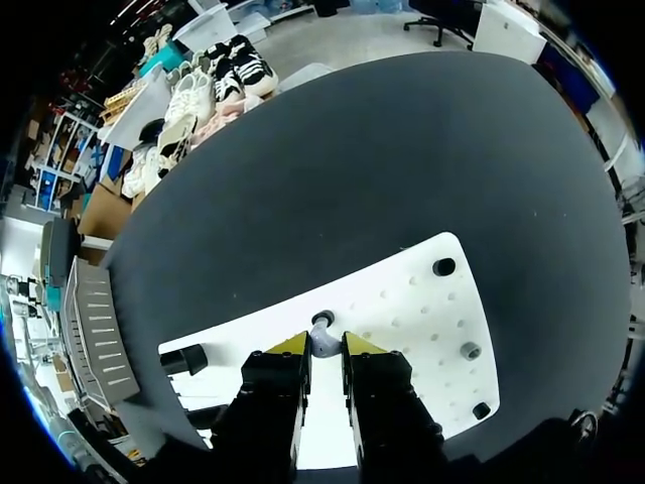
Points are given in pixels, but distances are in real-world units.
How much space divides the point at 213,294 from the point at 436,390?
190mm

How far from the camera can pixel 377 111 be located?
149 mm

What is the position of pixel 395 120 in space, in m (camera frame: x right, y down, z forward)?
(0.057, -0.110, 0.145)

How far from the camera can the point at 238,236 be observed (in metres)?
0.16

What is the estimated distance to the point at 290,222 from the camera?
5.98 inches

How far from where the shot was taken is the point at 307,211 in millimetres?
150

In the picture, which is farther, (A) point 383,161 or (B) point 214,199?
(B) point 214,199

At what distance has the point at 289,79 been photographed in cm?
106.6

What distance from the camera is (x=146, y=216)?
19.9 cm

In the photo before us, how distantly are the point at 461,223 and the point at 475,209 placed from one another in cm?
1.8

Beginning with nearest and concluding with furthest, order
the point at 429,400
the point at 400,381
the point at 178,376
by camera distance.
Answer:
the point at 400,381 < the point at 429,400 < the point at 178,376

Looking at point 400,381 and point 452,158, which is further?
point 452,158

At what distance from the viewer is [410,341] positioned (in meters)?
0.12

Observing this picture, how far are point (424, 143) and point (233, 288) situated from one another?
0.19 meters

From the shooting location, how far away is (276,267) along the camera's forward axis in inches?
5.92

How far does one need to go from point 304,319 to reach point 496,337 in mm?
142

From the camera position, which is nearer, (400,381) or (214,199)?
(400,381)

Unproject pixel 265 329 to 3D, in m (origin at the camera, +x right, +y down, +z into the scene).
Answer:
(-0.043, 0.054, 0.139)

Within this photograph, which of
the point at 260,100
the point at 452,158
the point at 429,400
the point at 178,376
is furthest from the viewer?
the point at 260,100

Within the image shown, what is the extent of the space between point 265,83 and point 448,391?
0.71 metres

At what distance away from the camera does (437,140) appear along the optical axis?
0.445 ft

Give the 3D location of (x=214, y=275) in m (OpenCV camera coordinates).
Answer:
(-0.096, 0.019, 0.162)

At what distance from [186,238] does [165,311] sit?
85mm
